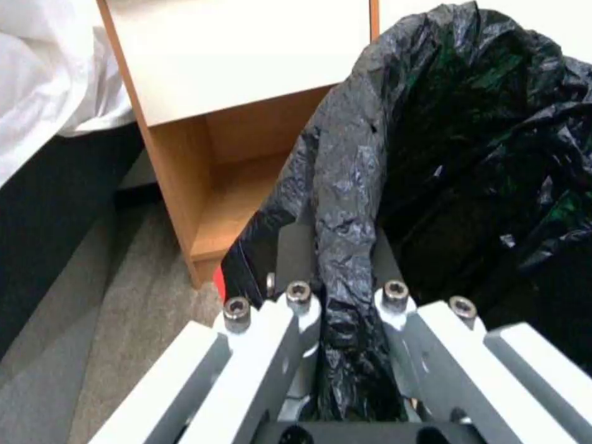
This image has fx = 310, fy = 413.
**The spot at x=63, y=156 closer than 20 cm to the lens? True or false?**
false

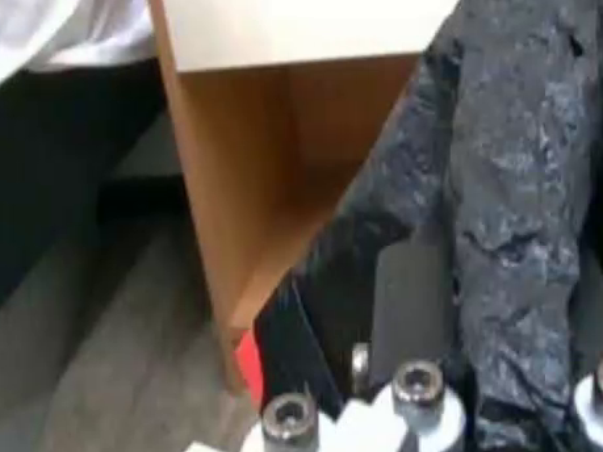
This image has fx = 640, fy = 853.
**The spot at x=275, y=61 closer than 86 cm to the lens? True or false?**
true

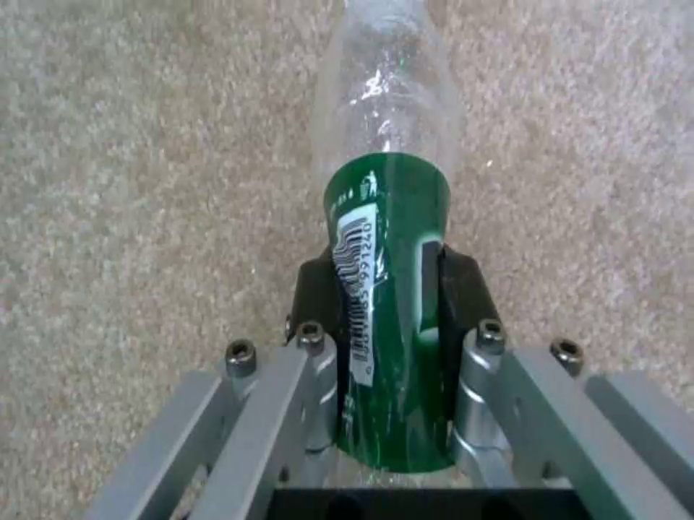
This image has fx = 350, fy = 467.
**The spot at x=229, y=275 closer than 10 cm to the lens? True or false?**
false

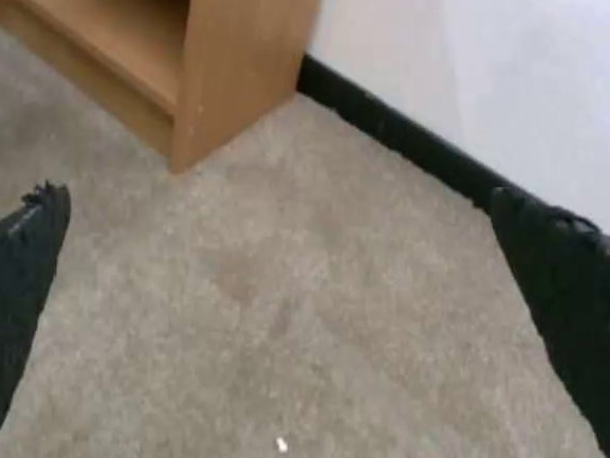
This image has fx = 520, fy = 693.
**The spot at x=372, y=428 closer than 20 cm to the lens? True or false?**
false

